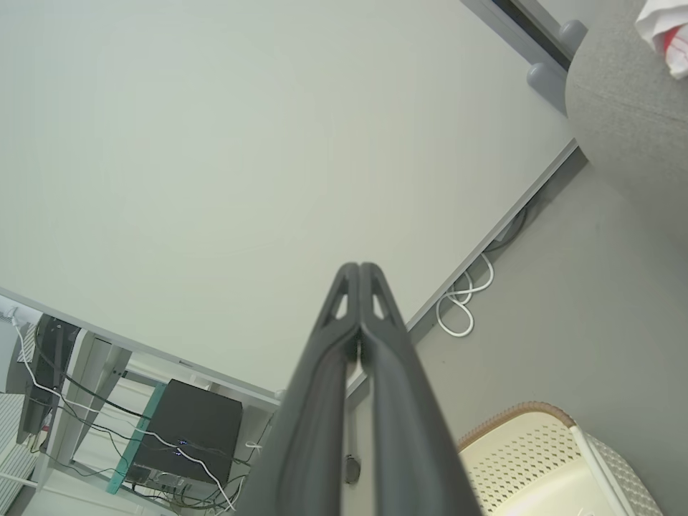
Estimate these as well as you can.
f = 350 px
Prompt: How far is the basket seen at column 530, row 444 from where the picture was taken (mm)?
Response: 447 millimetres or so.

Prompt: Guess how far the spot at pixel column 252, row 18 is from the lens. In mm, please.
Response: 540 millimetres.

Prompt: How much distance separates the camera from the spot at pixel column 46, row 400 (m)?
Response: That's 1.066 metres.

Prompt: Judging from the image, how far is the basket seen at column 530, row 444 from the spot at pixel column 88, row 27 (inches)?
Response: Best guess: 35.1 inches.

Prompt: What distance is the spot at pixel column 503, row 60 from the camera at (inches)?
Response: Somewhere near 22.5 inches.

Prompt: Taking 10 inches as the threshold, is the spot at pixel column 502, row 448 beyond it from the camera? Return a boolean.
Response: true

